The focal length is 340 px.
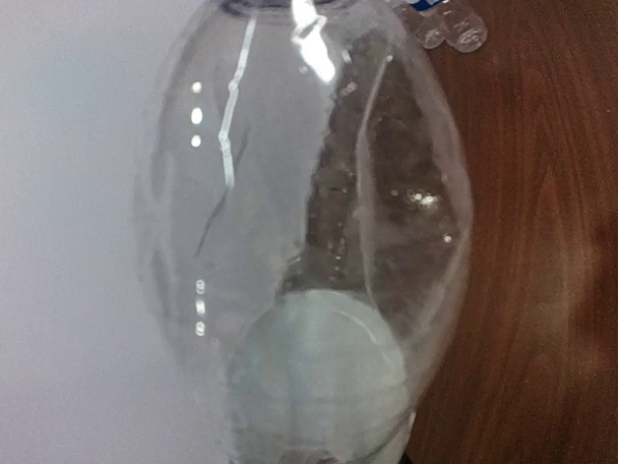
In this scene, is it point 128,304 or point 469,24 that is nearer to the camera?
point 469,24

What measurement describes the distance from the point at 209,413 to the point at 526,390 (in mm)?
496

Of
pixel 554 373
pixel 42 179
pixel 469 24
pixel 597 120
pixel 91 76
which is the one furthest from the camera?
pixel 91 76

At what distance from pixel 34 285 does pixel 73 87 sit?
31.9cm

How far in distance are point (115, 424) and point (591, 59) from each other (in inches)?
32.11

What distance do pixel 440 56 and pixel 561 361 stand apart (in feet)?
1.501

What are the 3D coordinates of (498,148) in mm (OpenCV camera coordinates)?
(212, -95, 336)

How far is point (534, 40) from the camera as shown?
1.060ft

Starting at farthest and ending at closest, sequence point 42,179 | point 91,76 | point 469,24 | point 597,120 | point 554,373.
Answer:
point 91,76 > point 42,179 > point 469,24 > point 597,120 > point 554,373

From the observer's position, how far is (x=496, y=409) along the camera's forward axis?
0.246 metres

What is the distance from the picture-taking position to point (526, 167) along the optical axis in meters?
0.301

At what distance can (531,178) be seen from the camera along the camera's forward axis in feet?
0.963

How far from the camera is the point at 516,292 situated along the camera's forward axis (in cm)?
27.2

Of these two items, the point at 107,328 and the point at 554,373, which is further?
the point at 107,328

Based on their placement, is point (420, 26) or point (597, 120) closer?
point (597, 120)

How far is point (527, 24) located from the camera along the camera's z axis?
13.25 inches

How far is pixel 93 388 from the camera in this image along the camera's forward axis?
1.381 feet

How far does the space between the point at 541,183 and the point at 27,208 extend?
0.661m

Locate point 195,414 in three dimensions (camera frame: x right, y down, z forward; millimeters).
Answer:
(-196, 311, 507)

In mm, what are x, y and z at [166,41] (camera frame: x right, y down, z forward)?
(-268, -354, 533)

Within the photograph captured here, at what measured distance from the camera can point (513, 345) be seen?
257 mm

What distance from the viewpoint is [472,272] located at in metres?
0.321

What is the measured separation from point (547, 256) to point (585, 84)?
195 millimetres
